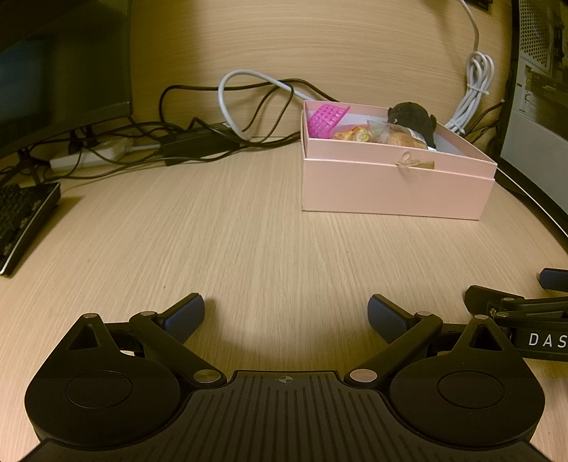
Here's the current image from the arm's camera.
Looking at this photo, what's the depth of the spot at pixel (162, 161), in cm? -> Somewhere near 35.1 centimetres.
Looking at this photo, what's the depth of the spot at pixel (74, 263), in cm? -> Somewhere near 18.7 centimetres.
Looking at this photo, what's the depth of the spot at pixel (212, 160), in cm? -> Somewhere near 34.0 centimetres.
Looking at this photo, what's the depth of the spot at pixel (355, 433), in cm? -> Somewhere near 4.2 centimetres.
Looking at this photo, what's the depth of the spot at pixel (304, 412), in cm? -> Somewhere near 4.9 centimetres.
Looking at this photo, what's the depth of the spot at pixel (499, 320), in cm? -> Somewhere near 9.8 centimetres.
